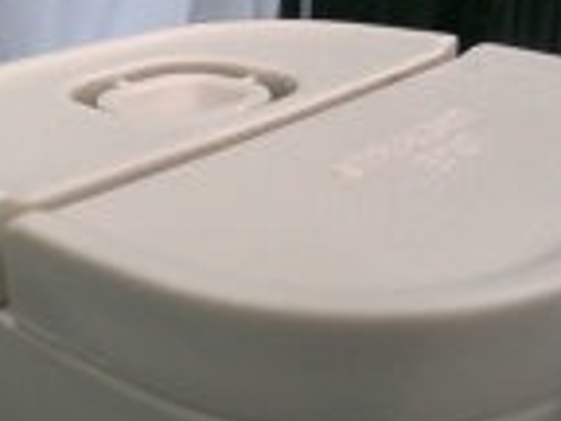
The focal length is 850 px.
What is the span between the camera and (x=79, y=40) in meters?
1.758

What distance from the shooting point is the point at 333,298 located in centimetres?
4.6

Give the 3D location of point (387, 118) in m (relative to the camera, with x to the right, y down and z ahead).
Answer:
(0.009, -0.008, 0.074)

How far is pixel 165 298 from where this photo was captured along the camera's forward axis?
0.156 ft

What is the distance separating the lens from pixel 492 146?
69 millimetres

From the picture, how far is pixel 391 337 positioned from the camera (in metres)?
0.046

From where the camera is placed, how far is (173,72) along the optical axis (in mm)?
88

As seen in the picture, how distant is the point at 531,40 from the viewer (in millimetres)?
1425

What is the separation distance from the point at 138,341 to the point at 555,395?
25mm

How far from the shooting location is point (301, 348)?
0.046 metres

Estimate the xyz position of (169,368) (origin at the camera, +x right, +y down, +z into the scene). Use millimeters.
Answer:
(-7, 9, 49)

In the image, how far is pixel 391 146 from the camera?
0.068m

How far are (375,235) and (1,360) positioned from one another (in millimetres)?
28

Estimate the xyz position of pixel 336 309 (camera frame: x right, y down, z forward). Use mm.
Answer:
(3, 5, 45)

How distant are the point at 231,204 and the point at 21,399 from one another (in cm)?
2.0

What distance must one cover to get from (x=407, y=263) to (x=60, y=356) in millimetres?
23
